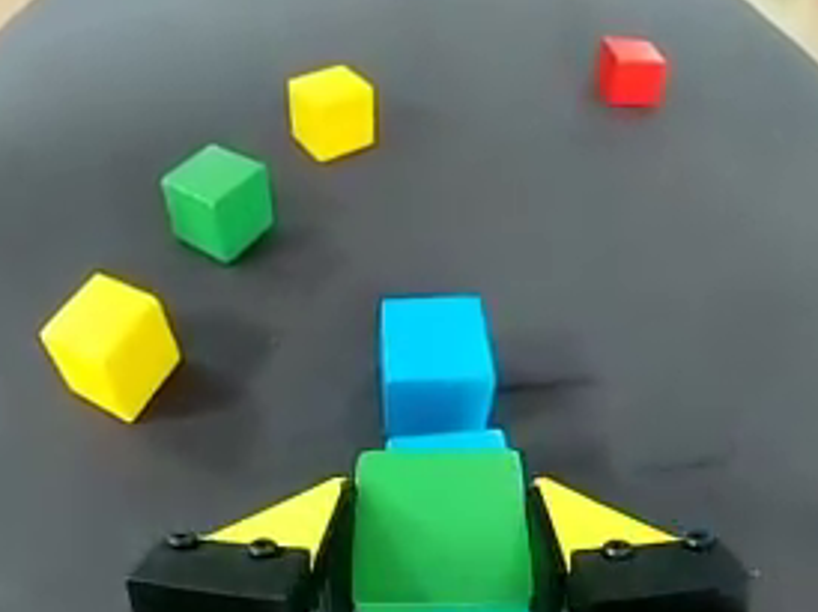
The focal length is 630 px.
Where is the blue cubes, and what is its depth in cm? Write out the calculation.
Position in the image: (437, 359)
Opposite edges: (379, 372), (492, 364)
Size in the image = sqrt((492 - 379)^2 + (372 - 364)^2) = 113 px
Actual size: about 3.1 cm
Distance from the camera = focal length * actual size / size in the image = 630 * 3.1 / 113 = 17.3 cm
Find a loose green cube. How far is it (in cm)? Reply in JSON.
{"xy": [222, 198], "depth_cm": 21.6}
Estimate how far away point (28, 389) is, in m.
0.179
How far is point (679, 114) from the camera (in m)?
0.344
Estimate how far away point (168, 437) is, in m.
0.175
